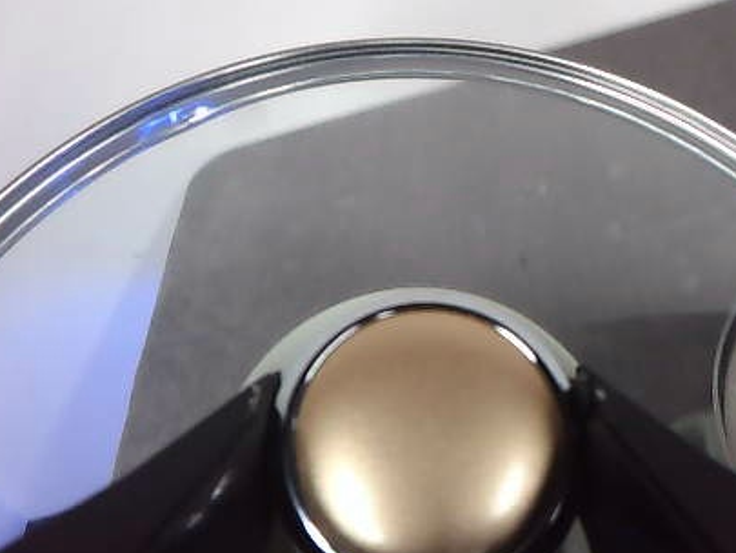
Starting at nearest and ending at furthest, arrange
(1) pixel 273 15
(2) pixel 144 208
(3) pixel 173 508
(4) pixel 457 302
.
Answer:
(3) pixel 173 508 < (4) pixel 457 302 < (1) pixel 273 15 < (2) pixel 144 208

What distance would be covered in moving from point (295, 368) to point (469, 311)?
26mm

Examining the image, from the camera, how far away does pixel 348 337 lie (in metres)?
0.12

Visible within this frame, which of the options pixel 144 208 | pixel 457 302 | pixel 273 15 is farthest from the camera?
pixel 144 208

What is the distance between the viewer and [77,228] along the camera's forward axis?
965mm

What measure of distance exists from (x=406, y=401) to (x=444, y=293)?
16mm

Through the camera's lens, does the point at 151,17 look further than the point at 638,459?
Yes

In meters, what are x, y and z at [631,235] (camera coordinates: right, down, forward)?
(0.209, -0.032, 0.642)

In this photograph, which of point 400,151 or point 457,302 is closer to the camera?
point 457,302

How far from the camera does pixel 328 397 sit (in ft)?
0.37

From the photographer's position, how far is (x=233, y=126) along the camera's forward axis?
0.93 m

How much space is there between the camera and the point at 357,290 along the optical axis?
71.5 cm

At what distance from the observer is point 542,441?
0.11 meters

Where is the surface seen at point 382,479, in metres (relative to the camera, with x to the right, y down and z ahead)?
(0.002, 0.026, 0.106)

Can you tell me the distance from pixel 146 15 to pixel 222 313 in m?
0.30

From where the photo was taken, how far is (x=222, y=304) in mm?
768

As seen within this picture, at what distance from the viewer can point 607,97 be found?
0.554 feet

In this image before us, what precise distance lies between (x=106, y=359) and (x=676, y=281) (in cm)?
62.5

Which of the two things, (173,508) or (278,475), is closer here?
(173,508)

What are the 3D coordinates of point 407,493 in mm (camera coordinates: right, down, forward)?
(5, 27, 105)

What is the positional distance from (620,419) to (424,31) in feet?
2.48

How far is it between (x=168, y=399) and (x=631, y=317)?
38.5 cm

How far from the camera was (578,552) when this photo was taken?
0.389 feet
